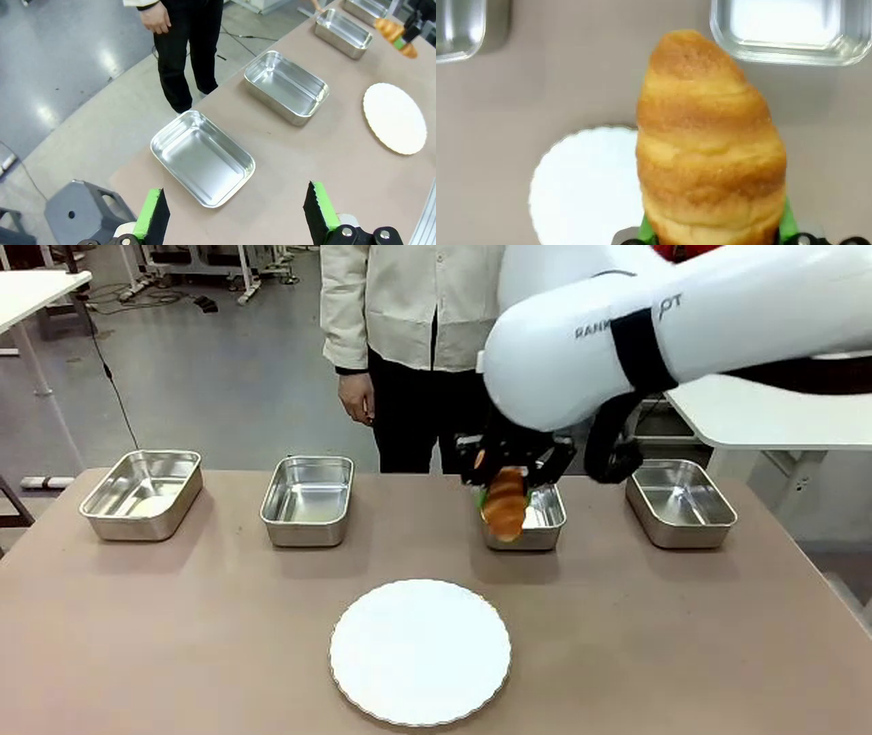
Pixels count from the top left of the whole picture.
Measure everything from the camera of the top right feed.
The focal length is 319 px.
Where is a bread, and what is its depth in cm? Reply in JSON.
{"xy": [711, 156], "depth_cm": 9.9}
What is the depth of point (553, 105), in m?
0.304
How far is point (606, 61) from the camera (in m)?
0.290
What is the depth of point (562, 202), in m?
0.319
